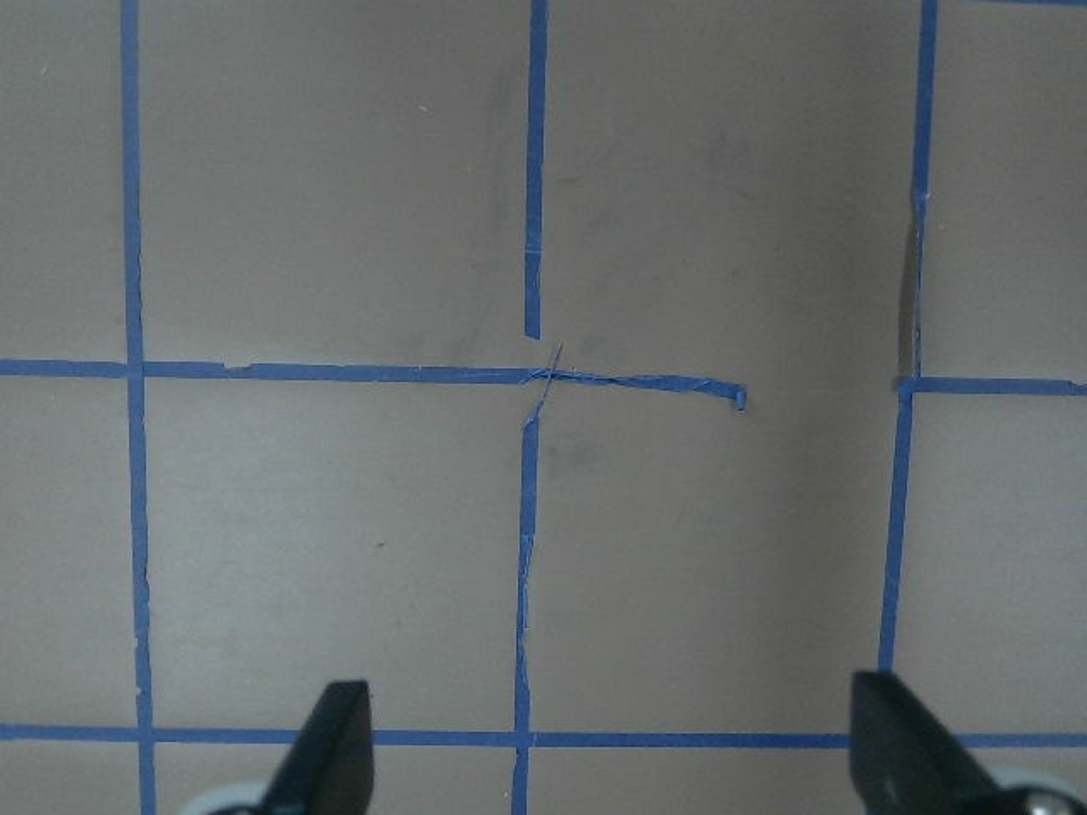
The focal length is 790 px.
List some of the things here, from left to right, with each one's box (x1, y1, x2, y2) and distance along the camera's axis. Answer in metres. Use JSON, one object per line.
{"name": "blue tape strip", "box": [0, 360, 131, 379], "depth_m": 0.484}
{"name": "blue tape strip", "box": [0, 723, 139, 744], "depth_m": 0.511}
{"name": "blue tape strip", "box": [155, 728, 297, 745], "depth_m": 0.514}
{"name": "blue tape strip", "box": [375, 730, 520, 749], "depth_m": 0.517}
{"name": "blue tape strip", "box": [535, 732, 849, 749], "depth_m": 0.519}
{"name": "blue tape strip", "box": [878, 392, 912, 671], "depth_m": 0.501}
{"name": "blue tape strip", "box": [900, 377, 1087, 397], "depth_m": 0.499}
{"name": "blue tape strip", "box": [912, 0, 938, 377], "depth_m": 0.476}
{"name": "blue tape strip", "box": [958, 734, 1087, 749], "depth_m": 0.527}

